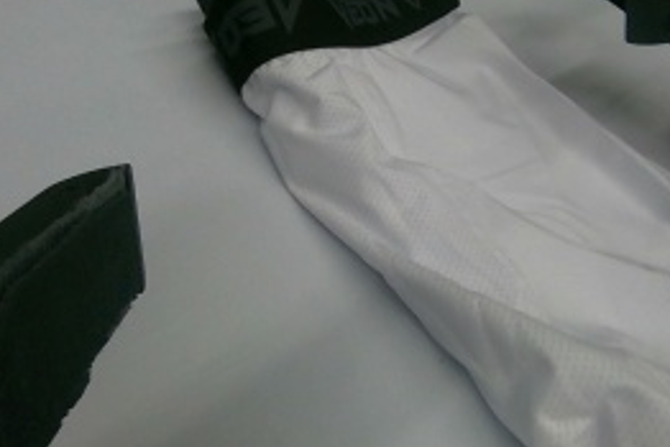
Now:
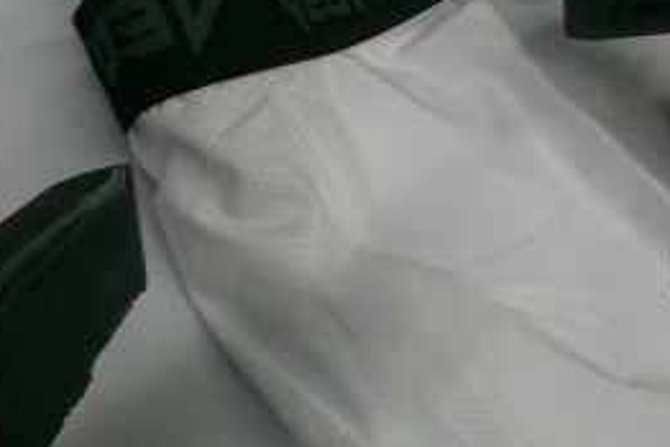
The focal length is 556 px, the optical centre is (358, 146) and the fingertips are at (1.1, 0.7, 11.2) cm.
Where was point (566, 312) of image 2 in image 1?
[545, 211]
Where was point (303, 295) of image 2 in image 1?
[362, 171]
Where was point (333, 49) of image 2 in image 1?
[370, 44]
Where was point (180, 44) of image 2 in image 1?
[278, 26]
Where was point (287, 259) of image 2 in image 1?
[352, 150]
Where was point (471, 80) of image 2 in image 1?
[469, 68]
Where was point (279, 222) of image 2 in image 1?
[345, 131]
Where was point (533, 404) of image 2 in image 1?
[521, 252]
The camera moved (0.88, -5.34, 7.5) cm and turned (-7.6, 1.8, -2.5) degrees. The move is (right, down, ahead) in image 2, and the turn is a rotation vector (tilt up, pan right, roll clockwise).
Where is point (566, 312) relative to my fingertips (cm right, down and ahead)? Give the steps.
In image 1: (545, 211)
Lens distortion: small
With the camera's turn undone = (545, 211) rotated by (7.6, -1.8, 2.5) degrees = (523, 144)
Shift in y = 144 - 312 = -168 px
Pixels from centre = 144 - 146 = -2 px
Depth = (focal length × move down - pixels from centre × move ahead) / shift = (556 × (-5.34) - (-2) × 7.5) / (-168) = (-2969.04 - (-15)) / (-168) = -2954.04 / (-168) = 17.6 cm
Right of the camera = (x - centre x) × depth / focal length = (566 - 358) × 17.6 / 556 = 6.6 cm
Down from the camera = (y - centre y) × depth / focal length = (312 - 146) × 17.6 / 556 = 5.3 cm
Offset = (right, down, depth) - fingertips = (6.6, 5.3, 17.6) - (1.1, 0.7, 11.2) = (5.5, 4.6, 6.4) cm
Is that point where the fingertips would close? no
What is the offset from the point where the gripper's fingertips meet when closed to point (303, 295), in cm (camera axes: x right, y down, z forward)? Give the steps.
In image 1: (362, 171)
Lens distortion: small
With the camera's turn undone = (362, 171) rotated by (7.6, -1.8, 2.5) degrees = (345, 97)
Shift in y = 97 - 295 = -198 px
Pixels from centre = 97 - 146 = -49 px
Depth = (focal length × move down - pixels from centre × move ahead) / shift = (556 × (-5.34) - (-49) × 7.5) / (-198) = (-2969.04 - (-367.5)) / (-198) = -2601.54 / (-198) = 13.1 cm
Right of the camera = (x - centre x) × depth / focal length = (303 - 358) × 13.1 / 556 = -1.3 cm
Down from the camera = (y - centre y) × depth / focal length = (295 - 146) × 13.1 / 556 = 3.5 cm
Offset = (right, down, depth) - fingertips = (-1.3, 3.5, 13.1) - (1.1, 0.7, 11.2) = (-2.4, 2.8, 1.9) cm
Is that point where the fingertips would close? no
